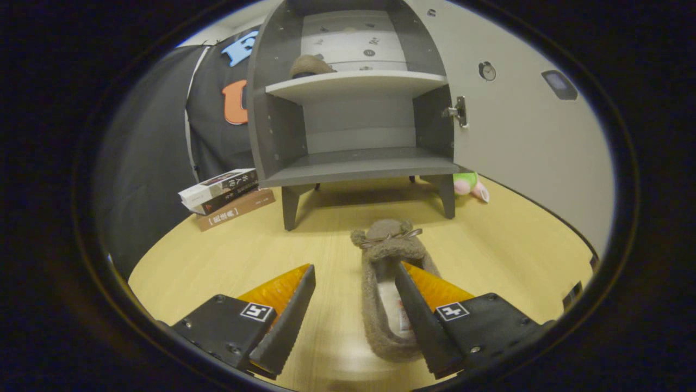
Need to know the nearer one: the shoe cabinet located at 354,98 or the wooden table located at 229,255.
wooden table
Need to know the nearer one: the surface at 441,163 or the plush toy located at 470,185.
surface at 441,163
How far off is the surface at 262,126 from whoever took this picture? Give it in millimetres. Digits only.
254
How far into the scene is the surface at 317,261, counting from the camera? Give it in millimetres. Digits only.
254
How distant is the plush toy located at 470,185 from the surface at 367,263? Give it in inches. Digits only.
13.7
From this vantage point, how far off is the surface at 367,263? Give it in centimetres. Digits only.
17.0
